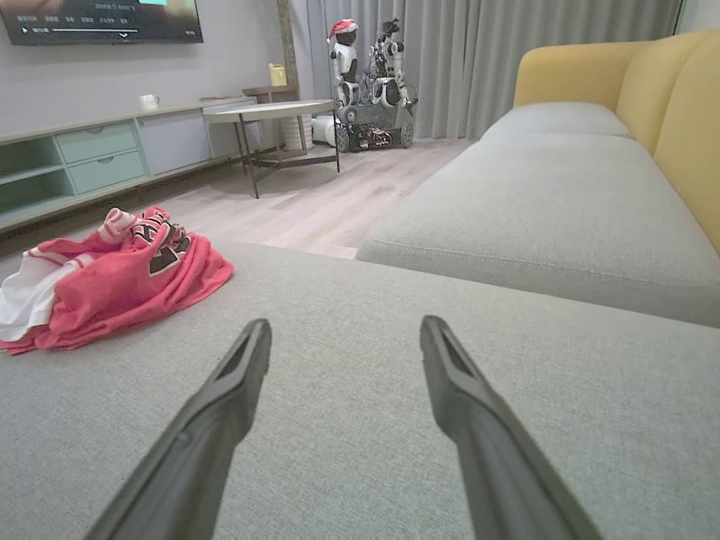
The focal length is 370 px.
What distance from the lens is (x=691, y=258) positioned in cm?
52.9

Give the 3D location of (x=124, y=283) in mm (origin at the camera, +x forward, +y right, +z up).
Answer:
(356, -236, -14)

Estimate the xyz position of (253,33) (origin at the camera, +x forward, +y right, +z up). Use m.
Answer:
(3.181, -0.892, 1.981)

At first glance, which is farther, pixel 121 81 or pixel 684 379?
pixel 121 81

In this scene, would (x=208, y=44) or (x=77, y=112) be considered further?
(x=208, y=44)

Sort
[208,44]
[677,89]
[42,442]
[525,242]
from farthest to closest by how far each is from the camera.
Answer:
1. [208,44]
2. [677,89]
3. [525,242]
4. [42,442]

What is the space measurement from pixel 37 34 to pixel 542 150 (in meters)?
2.387

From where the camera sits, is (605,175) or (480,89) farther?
(480,89)

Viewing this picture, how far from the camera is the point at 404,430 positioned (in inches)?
9.40

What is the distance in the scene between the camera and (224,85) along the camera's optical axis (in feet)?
9.733

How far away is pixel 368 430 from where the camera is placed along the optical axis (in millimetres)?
242

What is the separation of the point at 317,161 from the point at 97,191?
133.3cm

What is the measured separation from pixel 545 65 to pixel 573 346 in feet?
8.931

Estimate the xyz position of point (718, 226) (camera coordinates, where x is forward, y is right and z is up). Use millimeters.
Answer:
(643, 610, 75)

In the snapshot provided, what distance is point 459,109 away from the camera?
3557mm

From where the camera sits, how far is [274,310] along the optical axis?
1.266ft

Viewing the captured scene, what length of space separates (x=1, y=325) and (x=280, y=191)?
2.035 meters

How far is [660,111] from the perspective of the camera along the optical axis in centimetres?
130.0

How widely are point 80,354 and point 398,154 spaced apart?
116.70 inches

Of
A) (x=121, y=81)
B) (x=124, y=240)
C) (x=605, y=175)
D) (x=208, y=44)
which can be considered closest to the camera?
(x=124, y=240)

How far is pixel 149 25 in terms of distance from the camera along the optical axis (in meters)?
2.300

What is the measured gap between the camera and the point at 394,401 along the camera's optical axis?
0.262 metres

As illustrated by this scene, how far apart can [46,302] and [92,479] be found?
0.208 metres
